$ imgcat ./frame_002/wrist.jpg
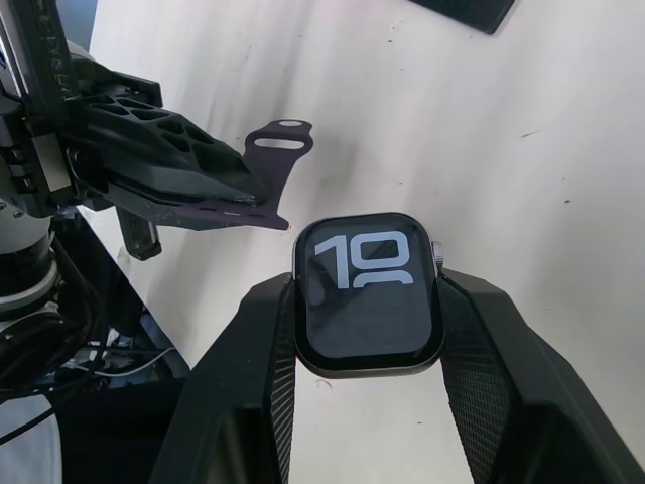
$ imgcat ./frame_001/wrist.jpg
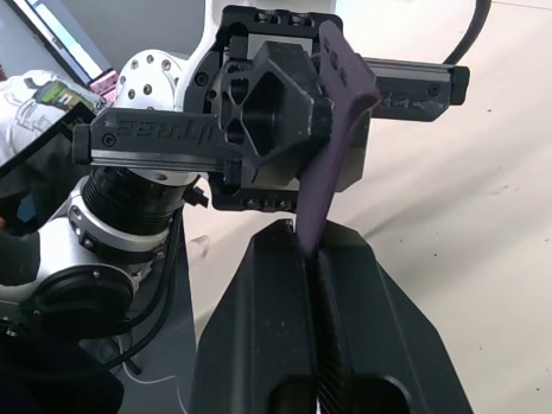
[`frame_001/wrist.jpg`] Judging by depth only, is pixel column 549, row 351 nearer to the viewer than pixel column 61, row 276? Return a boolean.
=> True
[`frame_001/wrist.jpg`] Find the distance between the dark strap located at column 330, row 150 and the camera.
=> Approximately 77 mm.
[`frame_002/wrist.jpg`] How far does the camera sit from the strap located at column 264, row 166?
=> Approximately 122 mm.
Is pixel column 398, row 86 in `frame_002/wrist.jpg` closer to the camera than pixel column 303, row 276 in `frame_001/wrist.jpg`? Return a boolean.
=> False
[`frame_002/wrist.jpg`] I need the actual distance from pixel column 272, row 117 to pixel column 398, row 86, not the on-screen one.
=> Approximately 96 mm.
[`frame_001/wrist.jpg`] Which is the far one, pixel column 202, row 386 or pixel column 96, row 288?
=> Pixel column 96, row 288.
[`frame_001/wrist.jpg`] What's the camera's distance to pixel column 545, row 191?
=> Approximately 274 mm.
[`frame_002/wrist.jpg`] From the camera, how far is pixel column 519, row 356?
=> Approximately 62 mm.
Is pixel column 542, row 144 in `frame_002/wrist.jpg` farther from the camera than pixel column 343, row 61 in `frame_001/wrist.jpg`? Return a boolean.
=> True
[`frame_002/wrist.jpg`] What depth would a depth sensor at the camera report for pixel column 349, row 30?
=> Approximately 208 mm.
